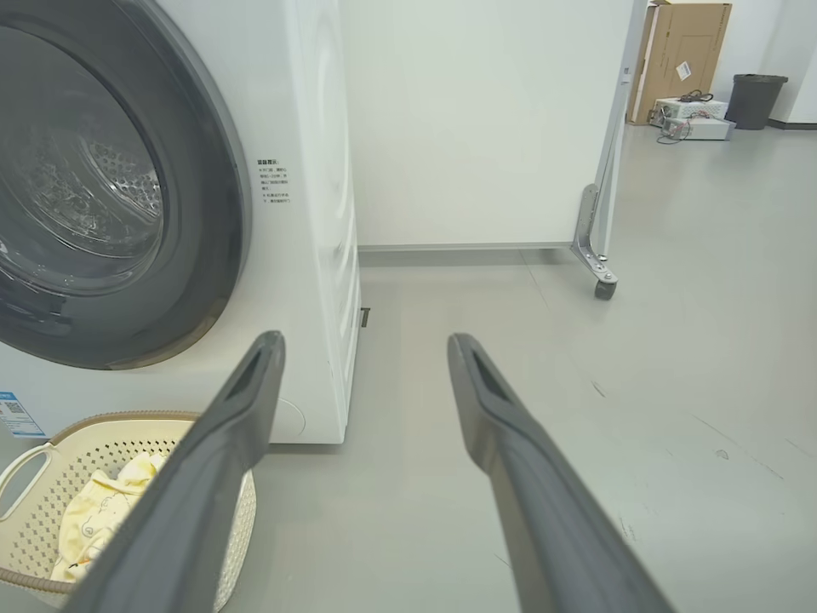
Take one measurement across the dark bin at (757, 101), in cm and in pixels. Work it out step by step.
True size ≈ 24.1 cm
Edge pixels: (731, 96), (774, 105)
Size in the image = √((774 − 731)² + (105 − 96)²) = 44 px
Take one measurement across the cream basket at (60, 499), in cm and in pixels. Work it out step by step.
True size ≈ 21.8 cm
Edge pixels: (1, 582), (122, 413)
Size in the image = √((122 − 1)² + (582 − 413)²) = 208 px
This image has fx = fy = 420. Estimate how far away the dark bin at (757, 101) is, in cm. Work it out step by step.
Distance from the camera = focal length × true size ÷ size in the image = 420 × 24.1 ÷ 44 = 230.0 cm
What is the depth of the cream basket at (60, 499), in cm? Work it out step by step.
Distance from the camera = focal length × true size ÷ size in the image = 420 × 21.8 ÷ 208 = 44.0 cm
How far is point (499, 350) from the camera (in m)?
0.841
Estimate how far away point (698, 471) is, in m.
0.586
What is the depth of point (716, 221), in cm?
129.0
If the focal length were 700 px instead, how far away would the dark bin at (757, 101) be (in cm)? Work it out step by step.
Distance from the camera = focal length × true size ÷ size in the image = 700 × 24.1 ÷ 44 = 383.4 cm
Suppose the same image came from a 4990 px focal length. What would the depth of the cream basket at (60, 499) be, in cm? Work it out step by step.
Distance from the camera = focal length × true size ÷ size in the image = 4990 × 21.8 ÷ 208 = 523.0 cm
